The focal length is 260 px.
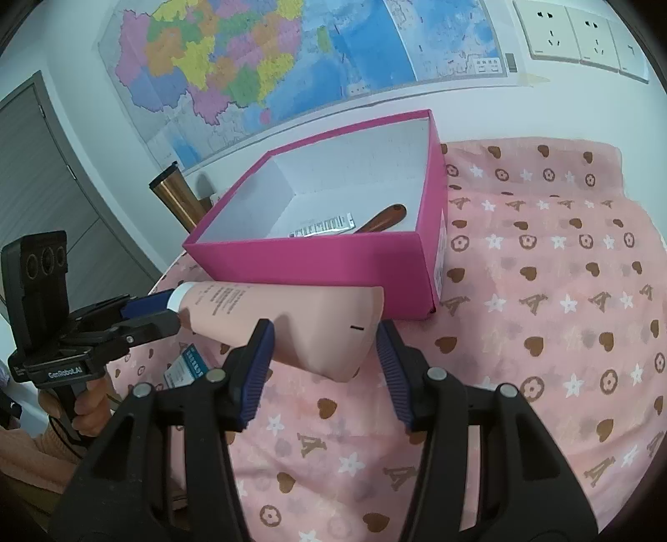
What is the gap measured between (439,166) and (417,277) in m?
0.15

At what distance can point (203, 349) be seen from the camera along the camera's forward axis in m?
0.30

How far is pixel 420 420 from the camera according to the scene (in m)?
0.06

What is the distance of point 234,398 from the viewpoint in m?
0.07

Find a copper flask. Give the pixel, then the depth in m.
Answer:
(179, 200), 0.502 m

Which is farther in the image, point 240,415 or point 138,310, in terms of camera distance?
point 138,310

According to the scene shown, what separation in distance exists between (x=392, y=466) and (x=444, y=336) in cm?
11.2

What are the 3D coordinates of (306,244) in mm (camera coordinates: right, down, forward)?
(-12, -12, 188)

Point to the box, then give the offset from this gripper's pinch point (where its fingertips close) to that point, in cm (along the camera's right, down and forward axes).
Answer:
(317,258), offset (-0.5, -3.9, 6.7)

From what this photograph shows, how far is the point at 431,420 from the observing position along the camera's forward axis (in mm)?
61

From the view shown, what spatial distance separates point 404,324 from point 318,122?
0.34 m

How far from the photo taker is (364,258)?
0.17 m

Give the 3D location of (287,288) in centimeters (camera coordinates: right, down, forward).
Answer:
(-2.1, 1.6, 14.7)

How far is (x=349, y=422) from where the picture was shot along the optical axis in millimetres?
170

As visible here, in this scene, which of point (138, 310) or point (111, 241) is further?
point (111, 241)

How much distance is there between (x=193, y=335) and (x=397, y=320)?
27.7cm

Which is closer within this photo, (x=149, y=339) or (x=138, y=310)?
(x=149, y=339)

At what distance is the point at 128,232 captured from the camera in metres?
1.15

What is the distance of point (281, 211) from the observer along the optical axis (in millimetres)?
458
